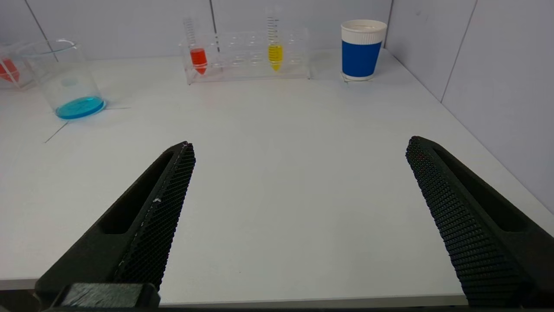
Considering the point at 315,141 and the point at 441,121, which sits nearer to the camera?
the point at 315,141

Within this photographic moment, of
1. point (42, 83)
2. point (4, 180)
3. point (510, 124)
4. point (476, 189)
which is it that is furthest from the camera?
point (42, 83)

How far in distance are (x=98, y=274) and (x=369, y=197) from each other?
0.863 feet

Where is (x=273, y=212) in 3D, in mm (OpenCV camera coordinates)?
(-5, 53, 279)

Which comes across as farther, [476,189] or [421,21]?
[421,21]

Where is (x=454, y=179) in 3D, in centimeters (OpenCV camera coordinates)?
(5.9, 0.7, 9.4)

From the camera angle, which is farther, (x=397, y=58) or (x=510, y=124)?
(x=397, y=58)

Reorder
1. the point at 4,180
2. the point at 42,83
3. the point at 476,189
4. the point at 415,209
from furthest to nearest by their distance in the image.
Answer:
the point at 42,83
the point at 4,180
the point at 415,209
the point at 476,189

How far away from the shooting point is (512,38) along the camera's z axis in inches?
12.09

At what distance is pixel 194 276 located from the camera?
0.751ft

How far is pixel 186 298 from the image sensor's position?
0.214 metres

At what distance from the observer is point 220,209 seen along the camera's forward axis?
285mm

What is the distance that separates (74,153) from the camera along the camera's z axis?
0.374 meters

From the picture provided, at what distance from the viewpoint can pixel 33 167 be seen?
35.4cm

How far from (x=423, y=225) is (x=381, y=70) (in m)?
0.385

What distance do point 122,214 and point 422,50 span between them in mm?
556

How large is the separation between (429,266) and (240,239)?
0.160m

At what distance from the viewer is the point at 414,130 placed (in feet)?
1.268

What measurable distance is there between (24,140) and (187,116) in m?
0.233

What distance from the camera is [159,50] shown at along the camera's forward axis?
674mm

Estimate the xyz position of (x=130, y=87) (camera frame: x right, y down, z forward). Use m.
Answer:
(-0.288, -0.140, 0.542)

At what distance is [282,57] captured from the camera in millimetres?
529

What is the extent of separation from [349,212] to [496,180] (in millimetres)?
173
